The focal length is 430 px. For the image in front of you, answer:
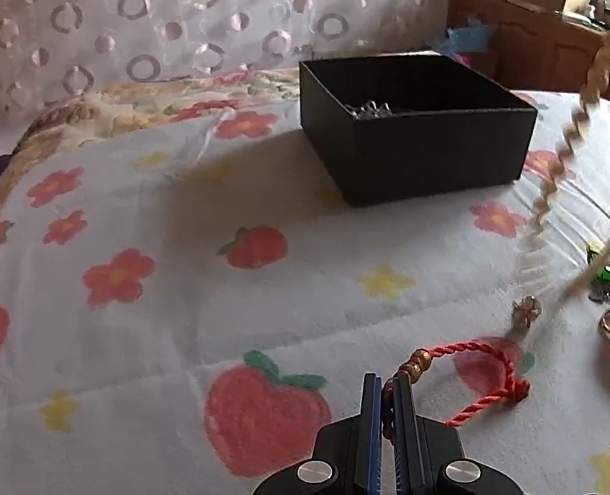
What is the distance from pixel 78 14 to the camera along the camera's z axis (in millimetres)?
1564

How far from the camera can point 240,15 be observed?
1.819 m

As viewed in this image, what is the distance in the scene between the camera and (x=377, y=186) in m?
0.247

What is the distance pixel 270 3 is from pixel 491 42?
1055 millimetres

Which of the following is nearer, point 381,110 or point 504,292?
point 504,292

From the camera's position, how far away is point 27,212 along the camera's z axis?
0.286m

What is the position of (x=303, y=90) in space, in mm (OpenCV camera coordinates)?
(-4, -119, 312)

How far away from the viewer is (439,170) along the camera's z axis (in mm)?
251

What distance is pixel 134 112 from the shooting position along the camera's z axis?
3.604 ft

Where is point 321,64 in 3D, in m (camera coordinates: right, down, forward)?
(0.008, -0.142, 0.312)

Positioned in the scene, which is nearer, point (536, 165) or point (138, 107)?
point (536, 165)

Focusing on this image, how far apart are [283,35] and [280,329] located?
205.7cm

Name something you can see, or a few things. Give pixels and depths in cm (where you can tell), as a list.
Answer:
- red cord bracelet (483, 374)
- wooden cabinet (584, 42): 125.1 cm
- flowered bedspread (144, 308): 20.3 cm
- black open box (416, 126): 22.7 cm
- long cream bead necklace (556, 175)

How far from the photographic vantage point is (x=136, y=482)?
13.5 centimetres

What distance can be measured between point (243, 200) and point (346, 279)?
9.5 cm

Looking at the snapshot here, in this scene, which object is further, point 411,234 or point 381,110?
point 381,110

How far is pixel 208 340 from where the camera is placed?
0.608ft

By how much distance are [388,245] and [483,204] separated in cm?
7.6
